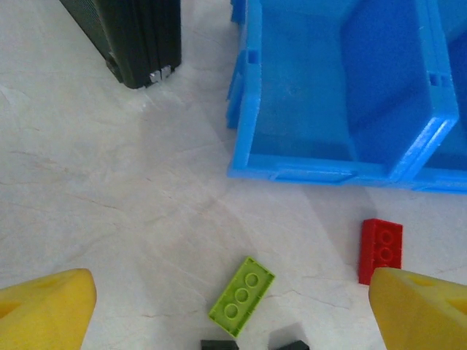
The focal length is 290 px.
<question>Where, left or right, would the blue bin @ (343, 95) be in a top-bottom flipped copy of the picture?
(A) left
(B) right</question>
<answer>B</answer>
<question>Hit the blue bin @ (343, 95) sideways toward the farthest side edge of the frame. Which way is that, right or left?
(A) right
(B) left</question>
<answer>B</answer>
